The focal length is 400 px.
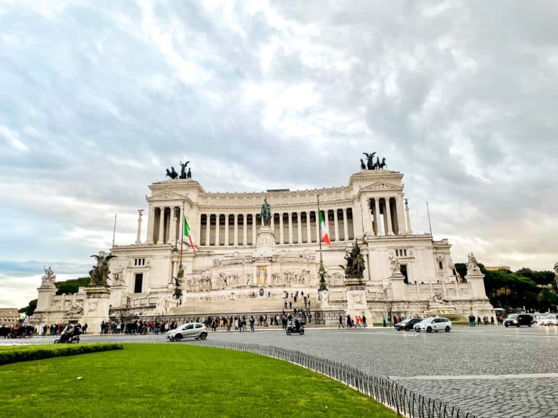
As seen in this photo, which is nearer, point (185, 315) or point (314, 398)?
point (314, 398)

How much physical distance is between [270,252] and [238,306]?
2053cm

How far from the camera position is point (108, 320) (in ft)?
122

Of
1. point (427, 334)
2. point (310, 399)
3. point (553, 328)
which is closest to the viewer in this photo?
point (310, 399)

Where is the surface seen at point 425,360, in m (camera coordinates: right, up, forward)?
(4.78, -4.97, 13.02)

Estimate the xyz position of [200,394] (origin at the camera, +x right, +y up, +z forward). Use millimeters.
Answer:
(-1541, -3650, 7805)

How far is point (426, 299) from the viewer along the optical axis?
159 feet

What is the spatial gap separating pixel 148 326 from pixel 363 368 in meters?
29.5

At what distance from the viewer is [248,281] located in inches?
2270

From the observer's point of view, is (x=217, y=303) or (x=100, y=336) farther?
(x=217, y=303)

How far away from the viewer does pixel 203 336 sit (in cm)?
2634

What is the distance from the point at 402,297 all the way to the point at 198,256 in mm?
43178

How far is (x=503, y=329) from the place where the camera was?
29875 mm

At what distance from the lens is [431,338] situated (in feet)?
73.8

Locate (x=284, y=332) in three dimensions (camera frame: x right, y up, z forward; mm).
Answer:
(394, -9325, 29938)

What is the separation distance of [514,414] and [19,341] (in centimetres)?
3239

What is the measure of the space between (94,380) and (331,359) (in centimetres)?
760

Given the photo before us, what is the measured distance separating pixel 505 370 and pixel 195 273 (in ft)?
192

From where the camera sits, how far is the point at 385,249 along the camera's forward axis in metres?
70.5

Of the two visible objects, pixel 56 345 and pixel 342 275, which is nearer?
pixel 56 345

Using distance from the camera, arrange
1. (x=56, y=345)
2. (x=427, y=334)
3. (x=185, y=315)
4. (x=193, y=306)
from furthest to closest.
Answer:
(x=193, y=306) > (x=185, y=315) > (x=427, y=334) > (x=56, y=345)

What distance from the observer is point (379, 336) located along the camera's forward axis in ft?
80.4

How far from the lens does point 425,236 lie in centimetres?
7006
